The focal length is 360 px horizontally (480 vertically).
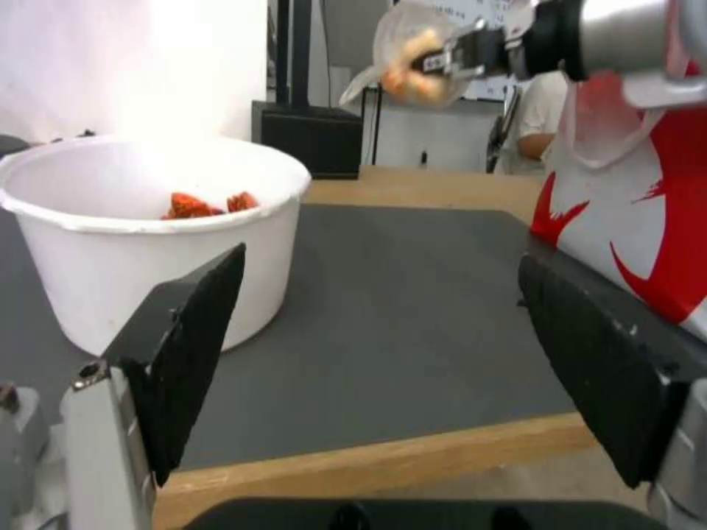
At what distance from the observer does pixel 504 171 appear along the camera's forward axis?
228.5 cm

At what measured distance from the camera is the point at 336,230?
501 millimetres

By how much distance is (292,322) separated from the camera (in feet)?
1.039

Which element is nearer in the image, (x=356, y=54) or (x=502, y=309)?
(x=502, y=309)

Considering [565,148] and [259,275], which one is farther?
[565,148]

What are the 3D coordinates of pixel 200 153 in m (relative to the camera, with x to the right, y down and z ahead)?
(-0.178, -0.097, 0.408)

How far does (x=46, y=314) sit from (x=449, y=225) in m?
0.499

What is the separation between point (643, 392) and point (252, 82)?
80.1 centimetres

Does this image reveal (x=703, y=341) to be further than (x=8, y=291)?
Yes

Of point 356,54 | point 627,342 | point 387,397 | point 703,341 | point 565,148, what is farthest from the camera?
point 356,54

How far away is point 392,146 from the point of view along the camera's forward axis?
328.0 centimetres

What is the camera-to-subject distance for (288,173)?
0.370m

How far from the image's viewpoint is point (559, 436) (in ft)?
0.893

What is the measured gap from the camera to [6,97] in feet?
2.172

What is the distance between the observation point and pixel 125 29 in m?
0.675

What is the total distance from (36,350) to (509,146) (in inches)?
93.92

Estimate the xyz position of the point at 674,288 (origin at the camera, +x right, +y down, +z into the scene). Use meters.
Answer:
(0.344, 0.019, 0.378)

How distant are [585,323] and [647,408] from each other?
0.021 m

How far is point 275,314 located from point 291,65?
2.353 feet

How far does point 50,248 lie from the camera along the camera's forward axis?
226mm

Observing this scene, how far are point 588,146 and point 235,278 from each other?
481 mm

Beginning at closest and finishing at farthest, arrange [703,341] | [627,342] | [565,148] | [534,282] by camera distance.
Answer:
1. [627,342]
2. [534,282]
3. [703,341]
4. [565,148]

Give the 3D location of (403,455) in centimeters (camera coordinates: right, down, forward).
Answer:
(3.2, 9.4, 23.4)
